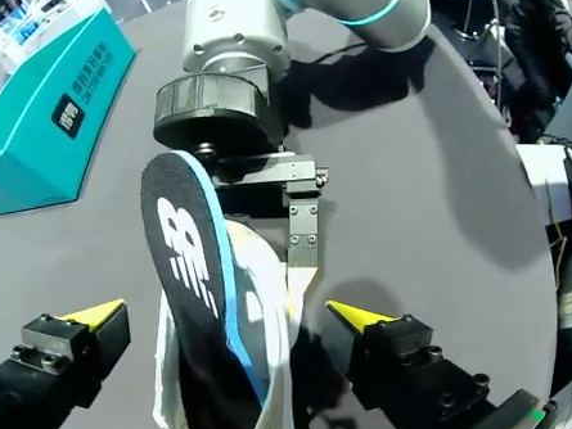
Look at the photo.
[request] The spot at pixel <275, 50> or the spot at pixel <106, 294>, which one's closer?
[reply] The spot at pixel <275, 50>.
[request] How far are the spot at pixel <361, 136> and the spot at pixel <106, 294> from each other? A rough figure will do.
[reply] ~333 mm.
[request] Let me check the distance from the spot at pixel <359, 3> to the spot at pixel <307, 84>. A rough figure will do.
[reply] ~156 mm.
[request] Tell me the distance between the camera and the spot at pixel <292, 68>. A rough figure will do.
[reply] ~341 mm.
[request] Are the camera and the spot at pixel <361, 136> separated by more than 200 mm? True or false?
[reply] True.
